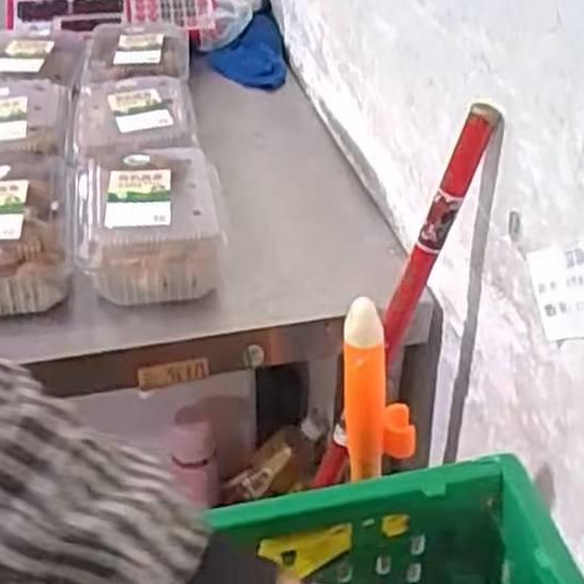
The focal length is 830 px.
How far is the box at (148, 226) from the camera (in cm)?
76.3
